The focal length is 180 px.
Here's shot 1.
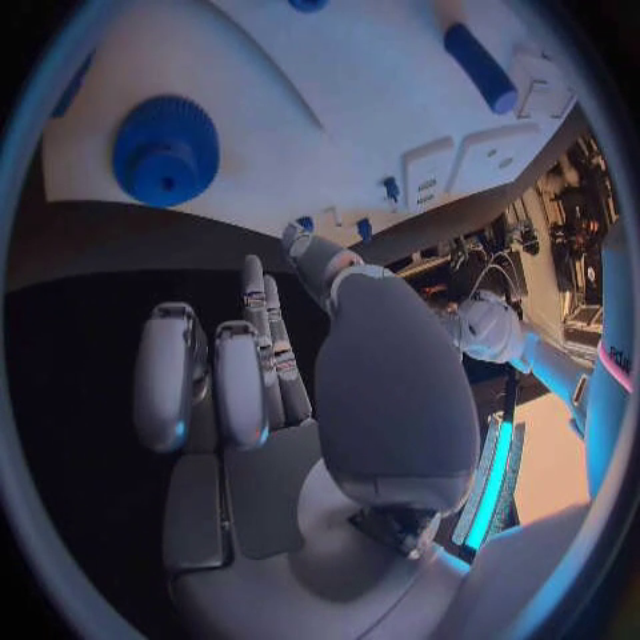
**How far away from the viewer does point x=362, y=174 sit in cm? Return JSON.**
{"result_cm": 14.7}

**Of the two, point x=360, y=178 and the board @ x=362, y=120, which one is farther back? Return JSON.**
{"result": "point x=360, y=178"}

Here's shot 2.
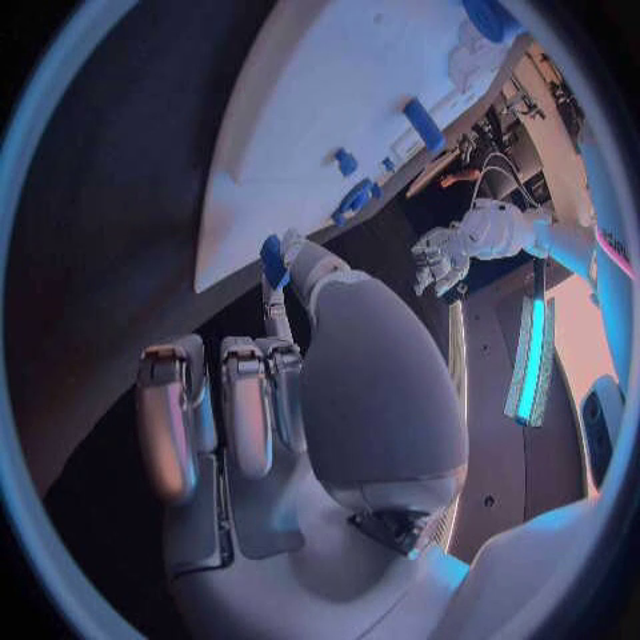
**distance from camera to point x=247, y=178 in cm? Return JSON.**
{"result_cm": 7.1}

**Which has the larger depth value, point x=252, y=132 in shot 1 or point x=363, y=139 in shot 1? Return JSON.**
{"result": "point x=363, y=139 in shot 1"}

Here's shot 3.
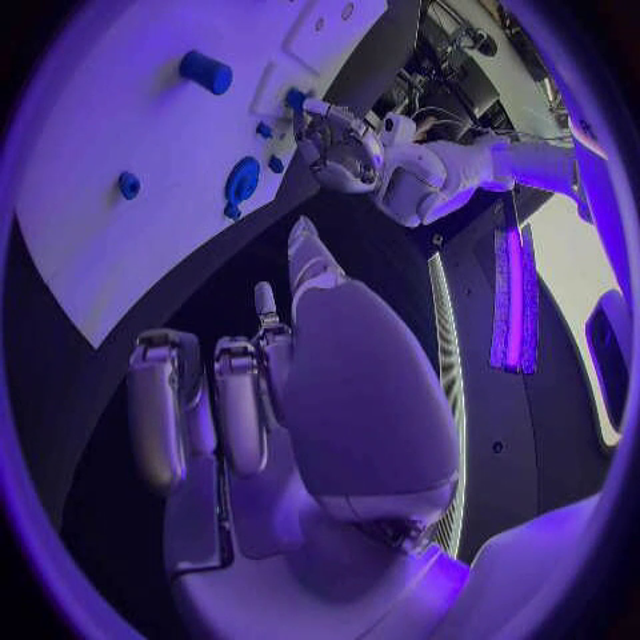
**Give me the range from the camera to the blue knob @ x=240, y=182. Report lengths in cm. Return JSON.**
{"result_cm": 20.7}

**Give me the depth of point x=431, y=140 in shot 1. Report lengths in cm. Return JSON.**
{"result_cm": 10.9}

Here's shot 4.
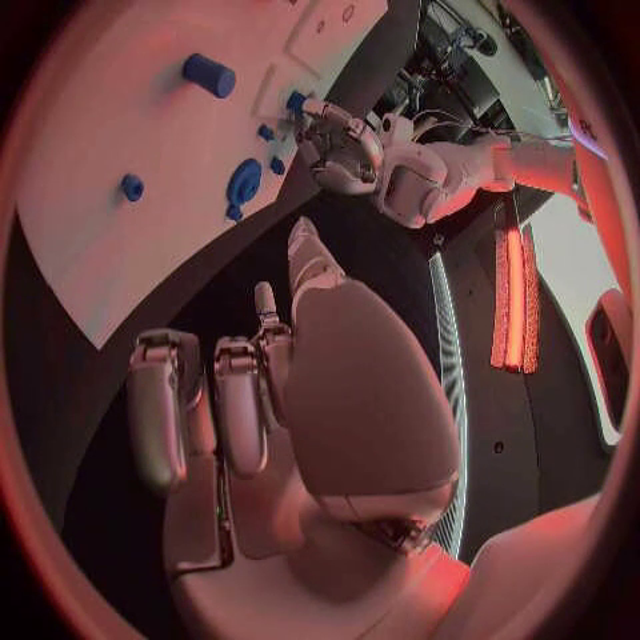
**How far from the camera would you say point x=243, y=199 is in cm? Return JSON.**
{"result_cm": 22.5}

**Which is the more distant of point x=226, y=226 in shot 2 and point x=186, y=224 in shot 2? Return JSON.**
{"result": "point x=226, y=226 in shot 2"}

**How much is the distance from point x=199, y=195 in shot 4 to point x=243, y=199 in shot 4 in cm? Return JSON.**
{"result_cm": 7.3}

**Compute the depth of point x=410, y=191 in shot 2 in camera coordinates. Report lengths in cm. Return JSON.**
{"result_cm": 135.7}

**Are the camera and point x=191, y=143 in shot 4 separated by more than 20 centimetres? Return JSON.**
{"result": false}

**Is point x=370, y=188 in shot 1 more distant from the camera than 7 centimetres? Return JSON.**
{"result": true}

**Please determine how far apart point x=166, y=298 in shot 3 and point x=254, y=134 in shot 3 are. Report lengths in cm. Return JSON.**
{"result_cm": 23.2}

